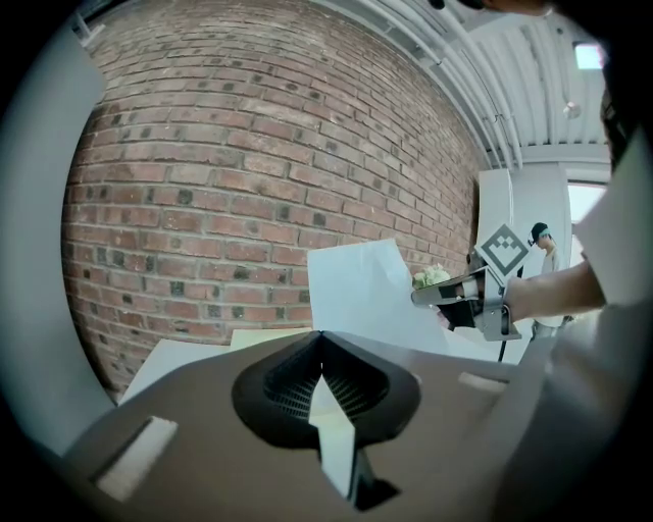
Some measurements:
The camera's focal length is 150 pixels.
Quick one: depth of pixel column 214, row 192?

approximately 12.6 in

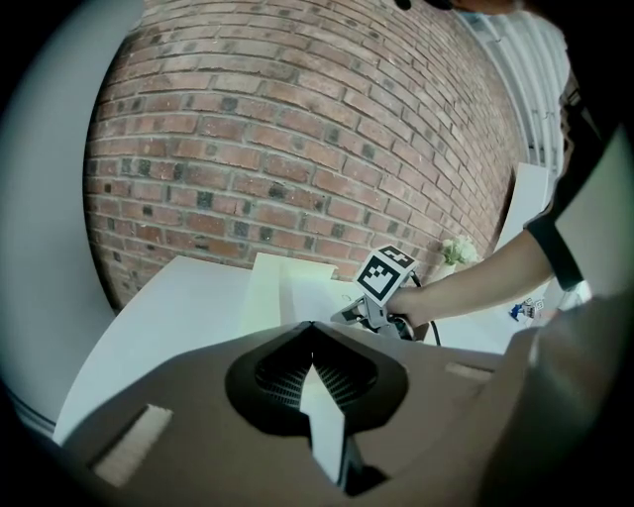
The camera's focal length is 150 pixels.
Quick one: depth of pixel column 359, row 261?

approximately 19.6 in

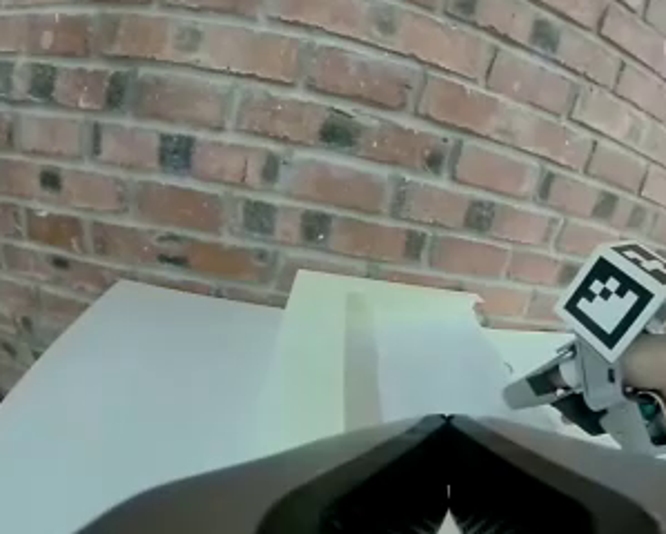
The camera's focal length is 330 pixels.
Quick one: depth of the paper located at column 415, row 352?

approximately 15.6 in

